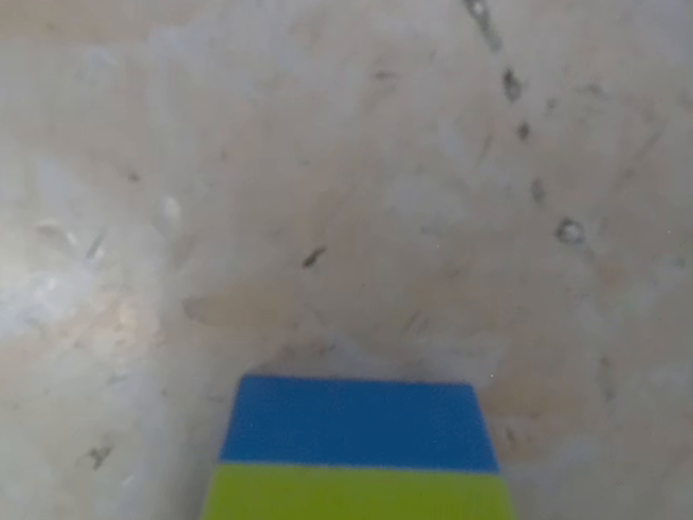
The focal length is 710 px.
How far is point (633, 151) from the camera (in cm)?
8.6
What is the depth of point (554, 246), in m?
0.089
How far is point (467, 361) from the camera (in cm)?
9.4
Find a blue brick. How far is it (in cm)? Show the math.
Pixel: (302, 423)
Edges: (231, 419), (485, 428)
Span in pixels = √((485 - 231)² + (428 - 419)²) = 254 px
Actual span ≈ 3.0 cm
Distance from the camera = focal length × actual span / span in pixels = 710 × 3.0 / 254 = 8.4 cm
